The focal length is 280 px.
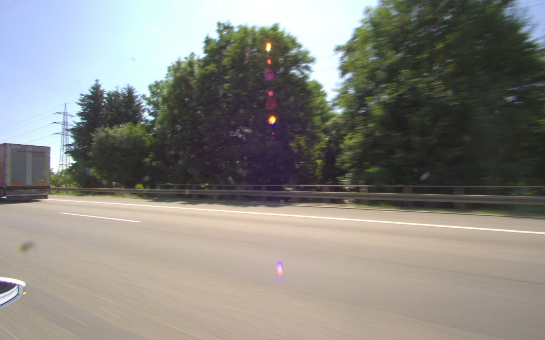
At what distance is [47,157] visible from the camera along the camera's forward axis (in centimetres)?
2045

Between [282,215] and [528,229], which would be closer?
[528,229]

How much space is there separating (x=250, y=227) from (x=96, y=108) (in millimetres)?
38302

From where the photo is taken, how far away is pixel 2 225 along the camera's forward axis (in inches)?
368

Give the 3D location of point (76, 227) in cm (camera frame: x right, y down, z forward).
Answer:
(-671, 173, 952)

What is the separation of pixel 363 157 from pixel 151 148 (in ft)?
74.9

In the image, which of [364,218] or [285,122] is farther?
[285,122]

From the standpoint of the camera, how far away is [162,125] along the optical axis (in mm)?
29252

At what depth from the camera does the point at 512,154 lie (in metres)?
17.4

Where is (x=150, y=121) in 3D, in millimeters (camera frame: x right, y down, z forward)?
(-14953, -6400, 34157)

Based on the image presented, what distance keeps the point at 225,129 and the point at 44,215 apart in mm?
15472

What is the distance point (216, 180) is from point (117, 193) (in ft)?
29.8

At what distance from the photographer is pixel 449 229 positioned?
27.4 feet

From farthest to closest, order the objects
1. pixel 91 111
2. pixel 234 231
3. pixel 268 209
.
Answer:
1. pixel 91 111
2. pixel 268 209
3. pixel 234 231

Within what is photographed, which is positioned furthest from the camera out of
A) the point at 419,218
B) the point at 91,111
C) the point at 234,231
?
the point at 91,111

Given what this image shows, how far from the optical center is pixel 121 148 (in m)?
29.2

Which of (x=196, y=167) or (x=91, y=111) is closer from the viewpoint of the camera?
(x=196, y=167)

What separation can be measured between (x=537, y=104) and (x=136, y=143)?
103 feet

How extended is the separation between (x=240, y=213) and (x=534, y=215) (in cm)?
1138

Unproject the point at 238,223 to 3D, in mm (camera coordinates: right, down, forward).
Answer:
(-1194, 1607, 9524)

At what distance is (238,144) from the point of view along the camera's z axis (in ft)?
78.7

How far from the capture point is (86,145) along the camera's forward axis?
117 feet

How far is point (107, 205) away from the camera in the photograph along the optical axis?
1710 cm
